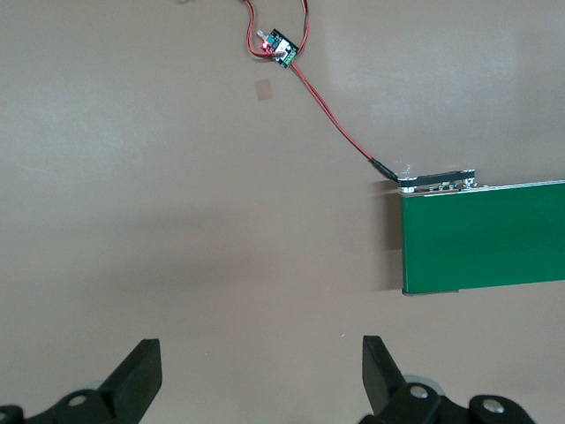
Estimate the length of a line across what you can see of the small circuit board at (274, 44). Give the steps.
Actual size ≈ 6.1 cm
Edges: (261, 33), (292, 59)
Size in pixels = √((292 - 261)² + (59 - 33)²) = 40 px
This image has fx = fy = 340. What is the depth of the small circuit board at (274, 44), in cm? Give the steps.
Depth = focal length × actual size / size in pixels = 340 × 6.1 / 40 = 51.9 cm
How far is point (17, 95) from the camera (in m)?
0.538
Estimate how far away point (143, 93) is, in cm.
53.4
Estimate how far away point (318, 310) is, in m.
0.602
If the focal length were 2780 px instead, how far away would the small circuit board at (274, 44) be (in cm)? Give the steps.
Depth = focal length × actual size / size in pixels = 2780 × 6.1 / 40 = 423.9 cm
